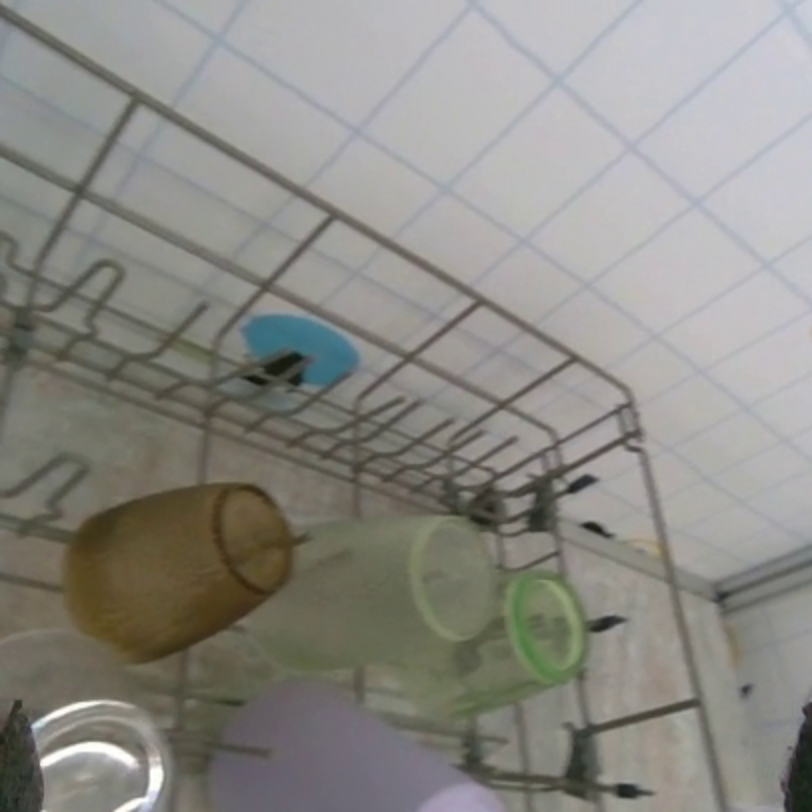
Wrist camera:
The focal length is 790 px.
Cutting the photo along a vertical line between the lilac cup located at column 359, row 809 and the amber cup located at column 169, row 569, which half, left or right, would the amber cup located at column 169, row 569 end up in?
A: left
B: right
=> A
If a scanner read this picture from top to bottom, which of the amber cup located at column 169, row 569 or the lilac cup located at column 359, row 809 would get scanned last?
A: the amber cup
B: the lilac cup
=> B
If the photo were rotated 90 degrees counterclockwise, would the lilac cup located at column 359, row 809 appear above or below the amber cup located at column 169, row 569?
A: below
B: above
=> B
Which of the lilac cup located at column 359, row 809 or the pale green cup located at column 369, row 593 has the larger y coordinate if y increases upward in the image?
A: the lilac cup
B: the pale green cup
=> B
